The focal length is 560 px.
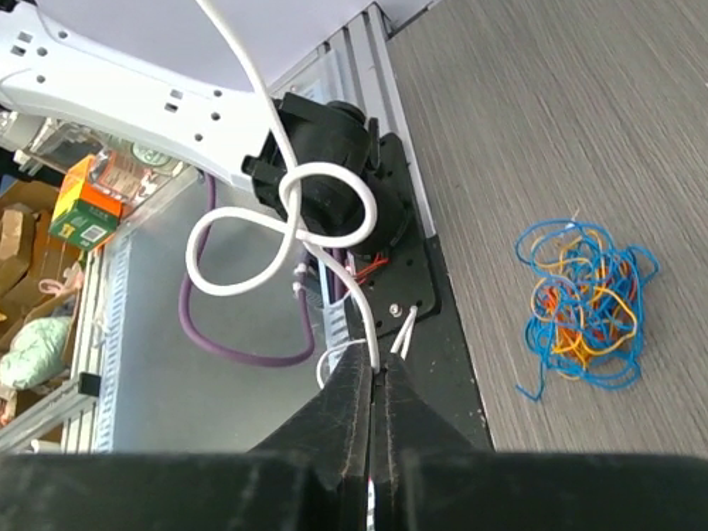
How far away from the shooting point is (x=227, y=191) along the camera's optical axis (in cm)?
69.4

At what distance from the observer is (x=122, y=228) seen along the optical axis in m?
0.857

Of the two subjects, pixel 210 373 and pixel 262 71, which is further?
pixel 262 71

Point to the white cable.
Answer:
(285, 225)

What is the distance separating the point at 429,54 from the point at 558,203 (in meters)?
0.241

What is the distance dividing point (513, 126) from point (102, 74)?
306mm

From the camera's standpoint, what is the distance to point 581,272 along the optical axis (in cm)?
33.3

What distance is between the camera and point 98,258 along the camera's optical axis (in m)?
0.869

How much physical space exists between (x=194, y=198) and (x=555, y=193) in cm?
50.0

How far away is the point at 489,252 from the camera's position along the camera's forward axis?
1.381 ft

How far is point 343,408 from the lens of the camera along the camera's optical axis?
3.92 inches

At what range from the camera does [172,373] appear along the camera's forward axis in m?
0.627

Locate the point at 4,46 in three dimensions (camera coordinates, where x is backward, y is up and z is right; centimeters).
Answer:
(-37.7, 14.2, -22.6)

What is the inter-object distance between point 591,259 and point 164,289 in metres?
0.539

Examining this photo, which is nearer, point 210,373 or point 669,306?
point 669,306

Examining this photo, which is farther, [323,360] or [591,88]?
[323,360]

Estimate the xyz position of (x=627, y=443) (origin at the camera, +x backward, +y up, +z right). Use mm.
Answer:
(-306, -103, 159)

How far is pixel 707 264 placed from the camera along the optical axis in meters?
0.316
